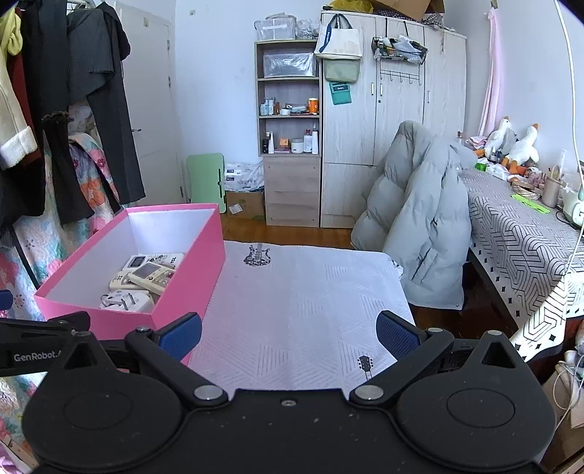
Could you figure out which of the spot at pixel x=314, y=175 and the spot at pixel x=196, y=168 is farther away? spot at pixel x=196, y=168
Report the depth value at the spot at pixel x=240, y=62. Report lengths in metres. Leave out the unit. 1.87
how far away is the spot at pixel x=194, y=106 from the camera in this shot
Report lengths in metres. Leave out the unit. 2.12
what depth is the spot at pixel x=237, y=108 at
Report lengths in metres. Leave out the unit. 2.10
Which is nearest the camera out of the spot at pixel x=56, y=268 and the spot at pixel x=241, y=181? spot at pixel x=56, y=268
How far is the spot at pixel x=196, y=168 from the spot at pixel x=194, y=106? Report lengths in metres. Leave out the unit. 0.61
